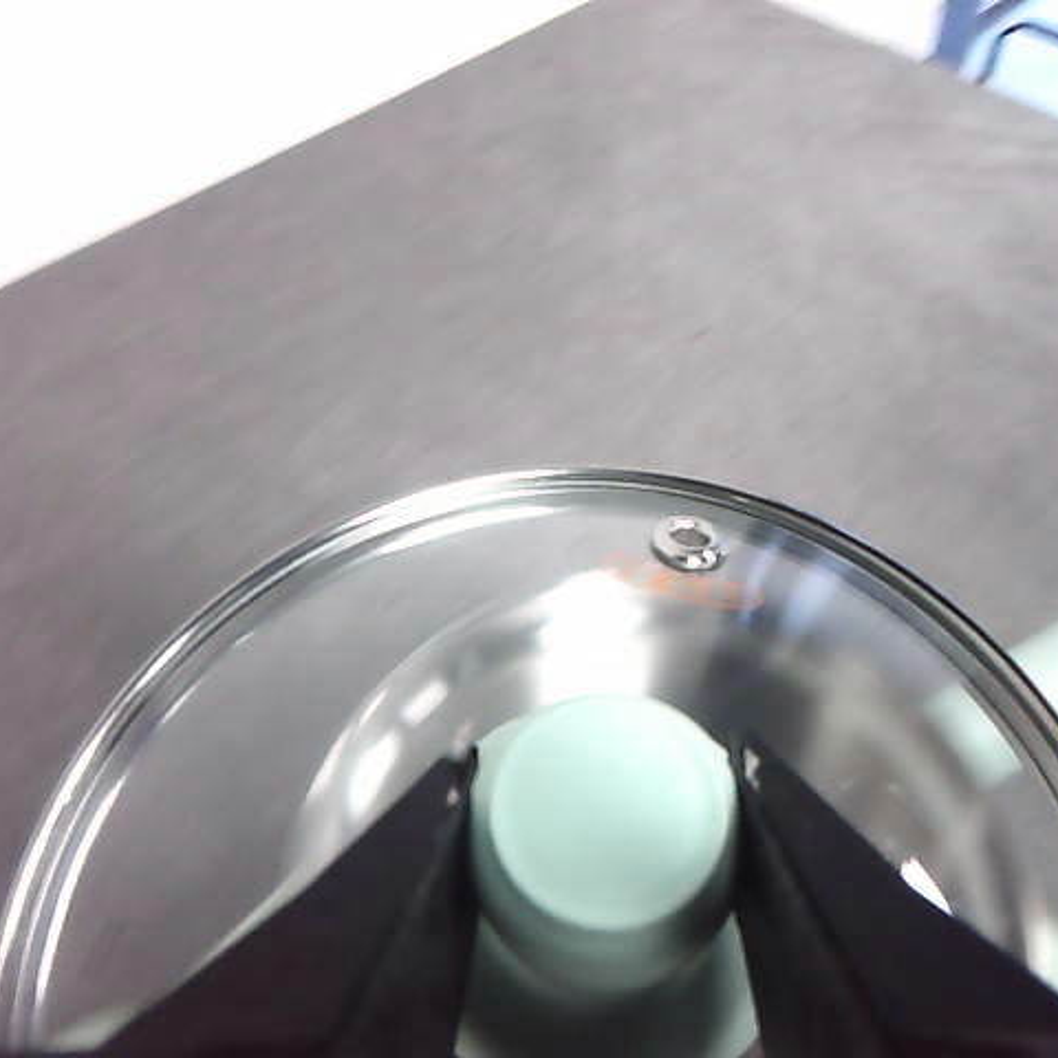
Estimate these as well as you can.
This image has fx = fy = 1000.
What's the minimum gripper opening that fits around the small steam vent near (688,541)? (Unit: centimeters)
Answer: 1.2 centimeters
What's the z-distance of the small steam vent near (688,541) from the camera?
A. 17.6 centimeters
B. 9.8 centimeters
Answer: A
